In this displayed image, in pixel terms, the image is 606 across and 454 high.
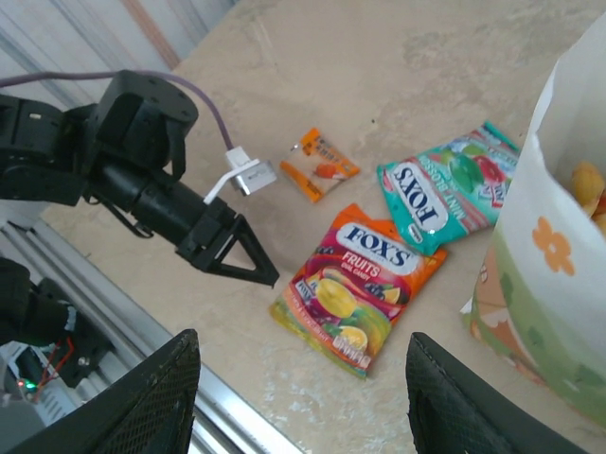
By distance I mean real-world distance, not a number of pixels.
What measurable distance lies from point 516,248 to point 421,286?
0.209m

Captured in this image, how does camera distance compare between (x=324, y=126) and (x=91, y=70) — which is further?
(x=91, y=70)

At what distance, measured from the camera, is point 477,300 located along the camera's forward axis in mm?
296

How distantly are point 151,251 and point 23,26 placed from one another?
0.453 meters

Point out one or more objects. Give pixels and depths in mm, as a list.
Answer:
- tiny orange packet (318, 164): 508 mm
- white floral paper bag (559, 274): 153 mm

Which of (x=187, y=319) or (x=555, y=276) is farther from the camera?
(x=187, y=319)

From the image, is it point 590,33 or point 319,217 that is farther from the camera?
point 319,217

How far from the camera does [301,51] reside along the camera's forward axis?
672mm

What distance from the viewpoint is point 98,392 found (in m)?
0.469

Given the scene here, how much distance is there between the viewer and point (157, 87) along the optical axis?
1.032 ft

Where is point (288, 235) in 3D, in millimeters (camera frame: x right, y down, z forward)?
(-16, 15, 485)

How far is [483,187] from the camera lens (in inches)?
15.50

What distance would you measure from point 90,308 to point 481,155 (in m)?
0.559

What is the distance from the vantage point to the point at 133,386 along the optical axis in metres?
0.067

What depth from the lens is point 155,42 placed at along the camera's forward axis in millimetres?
802

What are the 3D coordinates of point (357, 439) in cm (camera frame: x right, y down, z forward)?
(5.3, 20.2, 34.9)

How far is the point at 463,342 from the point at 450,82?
36.0cm

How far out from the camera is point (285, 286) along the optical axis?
45.2 cm
